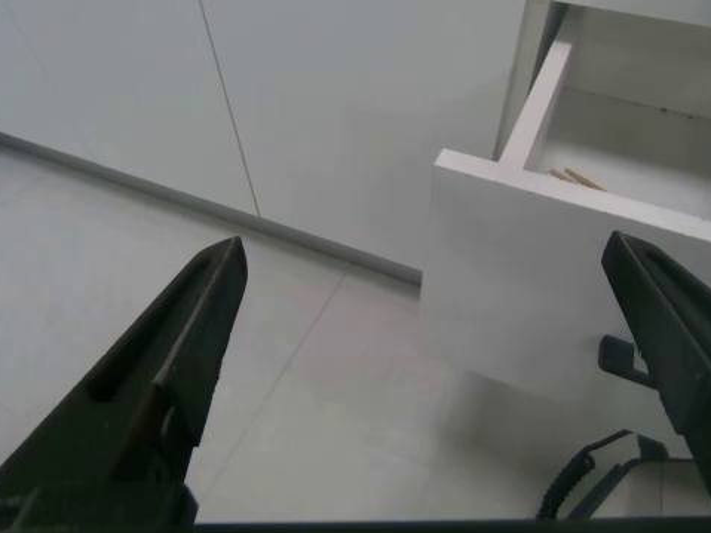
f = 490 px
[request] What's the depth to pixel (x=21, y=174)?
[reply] Estimated at 105.2 centimetres.
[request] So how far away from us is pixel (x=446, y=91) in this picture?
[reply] 51.6 centimetres.
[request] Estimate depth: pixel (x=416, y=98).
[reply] The camera is 53.7 centimetres from pixel (x=416, y=98).
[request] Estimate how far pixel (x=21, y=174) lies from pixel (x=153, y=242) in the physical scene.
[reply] Just about 36.8 centimetres.
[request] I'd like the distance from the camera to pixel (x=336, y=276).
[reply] Pixel (x=336, y=276) sits about 84.9 centimetres away.
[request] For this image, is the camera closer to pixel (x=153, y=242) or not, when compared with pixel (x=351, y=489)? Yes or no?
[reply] No
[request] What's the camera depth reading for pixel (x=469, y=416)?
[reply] Close to 68.0 centimetres.
